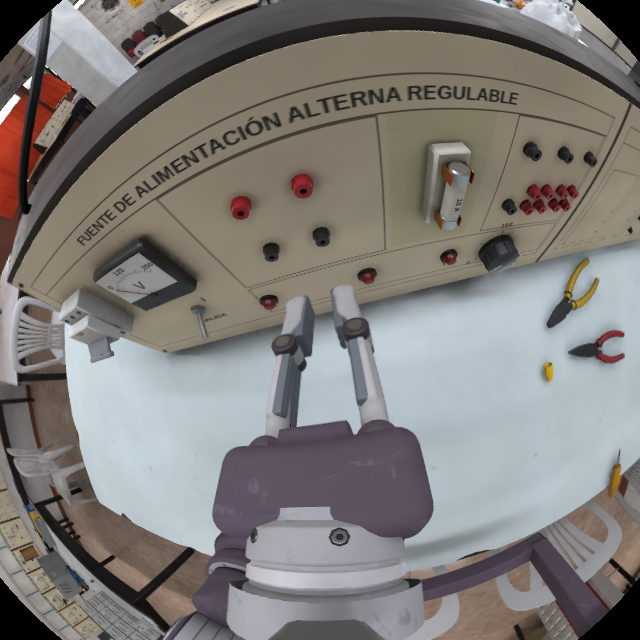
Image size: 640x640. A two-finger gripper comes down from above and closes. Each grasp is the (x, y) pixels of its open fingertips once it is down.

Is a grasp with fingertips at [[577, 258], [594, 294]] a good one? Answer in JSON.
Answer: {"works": false, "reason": "off_balance"}

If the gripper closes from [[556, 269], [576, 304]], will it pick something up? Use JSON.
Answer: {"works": false, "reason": "finger_hits_object"}

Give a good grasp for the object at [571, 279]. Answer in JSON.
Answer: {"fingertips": [[563, 275], [581, 313]]}

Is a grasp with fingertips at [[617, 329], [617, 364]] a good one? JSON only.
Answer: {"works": false, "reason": "off_balance"}

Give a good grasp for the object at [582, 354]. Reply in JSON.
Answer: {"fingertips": [[601, 329], [601, 367]]}

